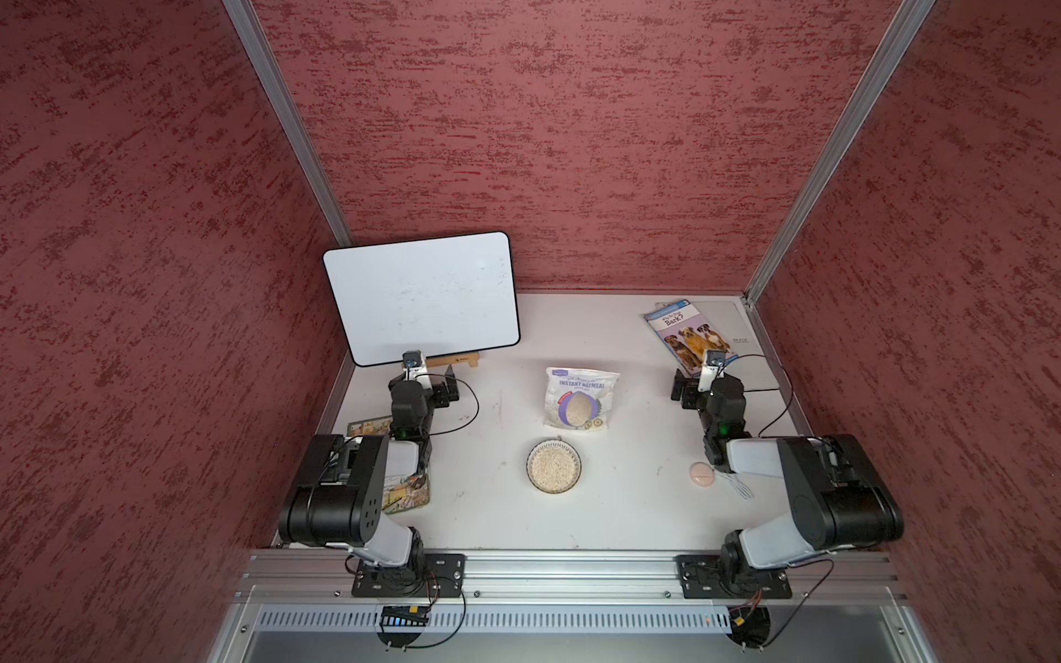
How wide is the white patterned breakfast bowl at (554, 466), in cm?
11.7
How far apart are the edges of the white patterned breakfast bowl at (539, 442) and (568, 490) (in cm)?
11.4
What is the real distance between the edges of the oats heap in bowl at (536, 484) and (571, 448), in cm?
10.5
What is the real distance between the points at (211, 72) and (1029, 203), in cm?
126.7
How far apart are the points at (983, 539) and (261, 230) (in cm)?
134.8
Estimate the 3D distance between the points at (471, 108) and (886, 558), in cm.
123.5
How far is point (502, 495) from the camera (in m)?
0.861
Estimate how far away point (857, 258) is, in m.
0.865
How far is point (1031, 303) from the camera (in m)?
0.555
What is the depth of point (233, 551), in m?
0.729
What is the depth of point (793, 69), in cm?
80.0
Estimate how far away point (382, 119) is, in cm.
87.2
